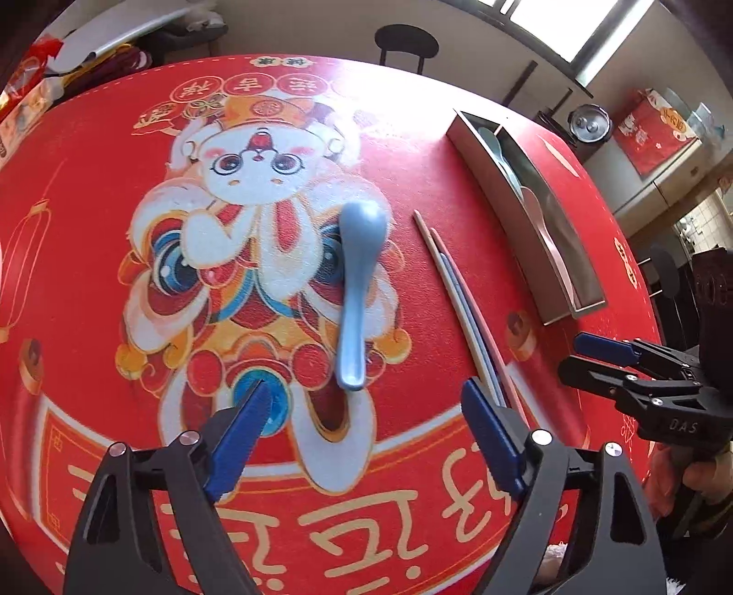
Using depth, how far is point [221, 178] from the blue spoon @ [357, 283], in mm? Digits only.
147
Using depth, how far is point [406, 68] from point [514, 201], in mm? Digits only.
1135
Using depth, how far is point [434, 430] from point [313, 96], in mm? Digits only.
372
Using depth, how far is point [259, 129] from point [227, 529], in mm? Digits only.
329
